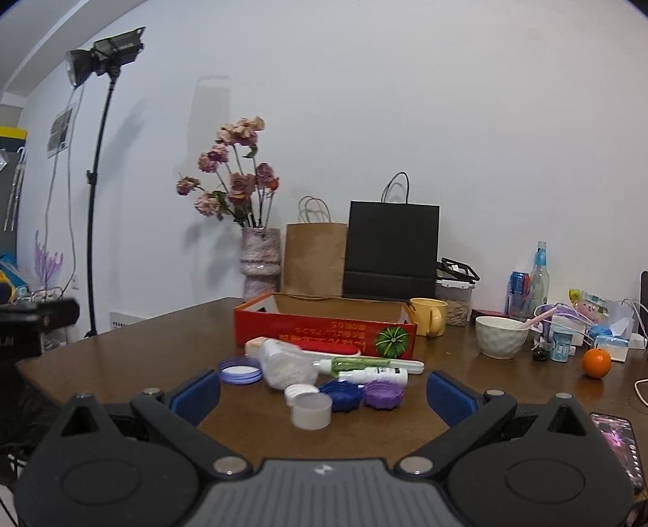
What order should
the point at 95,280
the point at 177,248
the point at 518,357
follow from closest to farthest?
the point at 518,357 → the point at 177,248 → the point at 95,280

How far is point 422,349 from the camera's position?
0.593 meters

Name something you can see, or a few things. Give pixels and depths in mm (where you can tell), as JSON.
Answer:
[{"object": "translucent cup", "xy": [311, 410], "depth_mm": 305}, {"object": "clear bottle", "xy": [288, 365]}, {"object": "black bag", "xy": [391, 250], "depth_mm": 843}, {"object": "yellow mug", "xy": [429, 316], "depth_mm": 685}, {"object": "red cardboard box", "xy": [324, 331], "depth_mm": 529}, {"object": "phone", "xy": [618, 446]}]

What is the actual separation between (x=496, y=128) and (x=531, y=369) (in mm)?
740

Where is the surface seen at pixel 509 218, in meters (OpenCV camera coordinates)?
(0.561, -0.151, 0.843)

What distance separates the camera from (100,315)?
133.5cm

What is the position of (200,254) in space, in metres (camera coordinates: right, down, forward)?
(-0.465, -0.041, 1.140)

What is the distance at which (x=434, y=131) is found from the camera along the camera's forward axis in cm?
89.3

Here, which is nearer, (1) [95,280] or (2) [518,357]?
(2) [518,357]

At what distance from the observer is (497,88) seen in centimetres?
82.0

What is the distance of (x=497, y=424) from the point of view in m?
0.066

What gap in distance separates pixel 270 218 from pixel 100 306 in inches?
42.29

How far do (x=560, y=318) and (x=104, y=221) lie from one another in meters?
1.813

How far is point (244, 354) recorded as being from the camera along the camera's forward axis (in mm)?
520

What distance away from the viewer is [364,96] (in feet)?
3.105

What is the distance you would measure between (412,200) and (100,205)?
57.15 inches

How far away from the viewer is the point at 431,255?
80.8 cm

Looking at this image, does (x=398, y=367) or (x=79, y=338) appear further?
(x=79, y=338)
